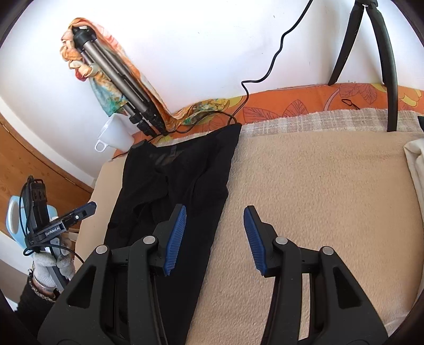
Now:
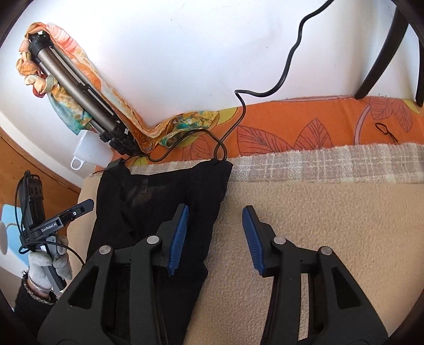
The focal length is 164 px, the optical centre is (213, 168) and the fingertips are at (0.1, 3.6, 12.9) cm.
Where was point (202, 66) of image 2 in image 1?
[217, 65]
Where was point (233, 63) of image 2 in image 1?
[239, 63]
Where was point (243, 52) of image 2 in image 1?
[245, 56]
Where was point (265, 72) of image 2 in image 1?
[261, 70]
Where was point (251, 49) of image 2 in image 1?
[251, 54]
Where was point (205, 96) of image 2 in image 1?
[219, 87]
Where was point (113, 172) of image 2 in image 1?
[140, 148]
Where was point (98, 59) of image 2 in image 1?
[137, 55]
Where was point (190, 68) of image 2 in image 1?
[208, 67]
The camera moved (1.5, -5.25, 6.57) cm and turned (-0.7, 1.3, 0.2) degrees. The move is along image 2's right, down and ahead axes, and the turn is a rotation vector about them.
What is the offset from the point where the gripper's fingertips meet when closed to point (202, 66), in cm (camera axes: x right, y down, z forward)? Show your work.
Match in image 1: (217, 65)
Lens distortion: too large to triangulate
Depth by eye ≈ 16.4 cm
Right of the camera ≈ -1.2 cm
Down from the camera ≈ -11.9 cm
From the fingertips = (right, down, depth) − fingertips = (-1.2, -11.9, 16.4) − (0.1, 3.6, 12.9) = (-1.3, -15.5, 3.5) cm
If I closed now, would that point be between the fingertips? no
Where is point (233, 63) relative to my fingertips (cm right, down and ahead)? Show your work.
Match in image 1: (239, 63)
Lens distortion: too large to triangulate
Depth by eye ≈ 15.3 cm
Right of the camera ≈ 2.2 cm
Down from the camera ≈ -11.5 cm
From the fingertips = (right, down, depth) − fingertips = (2.2, -11.5, 15.3) − (0.1, 3.6, 12.9) = (2.1, -15.1, 2.4) cm
If I closed now, would that point be between the fingertips? no
